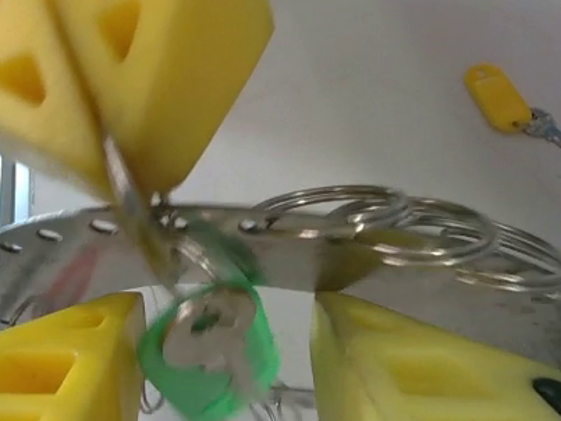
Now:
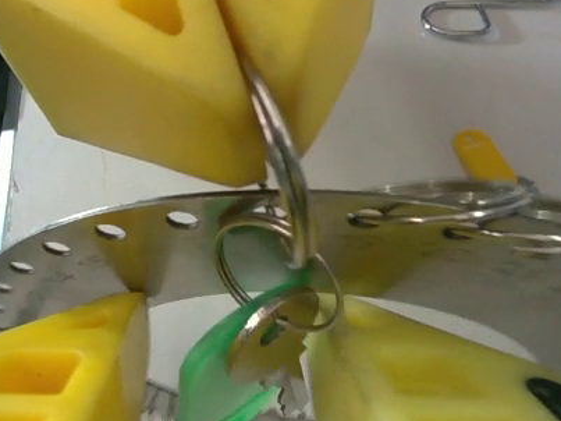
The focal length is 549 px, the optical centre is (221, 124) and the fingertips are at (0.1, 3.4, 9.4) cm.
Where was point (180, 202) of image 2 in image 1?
[99, 214]
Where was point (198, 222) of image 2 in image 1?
[116, 229]
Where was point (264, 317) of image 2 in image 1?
[188, 313]
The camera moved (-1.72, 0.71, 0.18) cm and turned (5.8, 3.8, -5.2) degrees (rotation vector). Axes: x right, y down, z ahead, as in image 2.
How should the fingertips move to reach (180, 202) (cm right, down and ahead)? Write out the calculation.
Match in image 1: (99, 214)
Lens distortion: small
With the camera's turn undone = (99, 214) rotated by (-5.8, -3.8, 5.2) degrees = (47, 261)
Shift in x = 47 - 180 = -133 px
Pixels from centre = 47 - 221 = -174 px
Depth = (focal length * move right - pixels from centre * move ahead) / shift = (549 * (-1.72) - (-174) * 0.18) / (-133) = (-944.28 - (-31.32)) / (-133) = -912.96 / (-133) = 6.9 cm
Right of the camera = (x - centre x) * depth / focal length = (180 - 221) * 6.9 / 549 = -0.5 cm
Down from the camera = (y - centre y) * depth / focal length = (202 - 124) * 6.9 / 549 = 1.0 cm
From the fingertips = (right, down, depth) - fingertips = (-0.5, 1.0, 6.9) - (0.1, 3.4, 9.4) = (-0.6, -2.4, -2.5) cm
Would the fingertips close on that exact spot? no
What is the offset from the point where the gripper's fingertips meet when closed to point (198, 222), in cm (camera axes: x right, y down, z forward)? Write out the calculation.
Match in image 1: (116, 229)
Lens distortion: small
With the camera's turn undone = (116, 229) rotated by (-5.8, -3.8, 5.2) degrees = (63, 278)
Shift in x = 63 - 198 = -135 px
Pixels from centre = 63 - 221 = -158 px
Depth = (focal length * move right - pixels from centre * move ahead) / shift = (549 * (-1.72) - (-158) * 0.18) / (-135) = (-944.28 - (-28.44)) / (-135) = -915.84 / (-135) = 6.8 cm
Right of the camera = (x - centre x) * depth / focal length = (198 - 221) * 6.8 / 549 = -0.3 cm
Down from the camera = (y - centre y) * depth / focal length = (222 - 124) * 6.8 / 549 = 1.2 cm
From the fingertips = (right, down, depth) - fingertips = (-0.3, 1.2, 6.8) - (0.1, 3.4, 9.4) = (-0.4, -2.2, -2.6) cm
Would the fingertips close on that exact spot? no
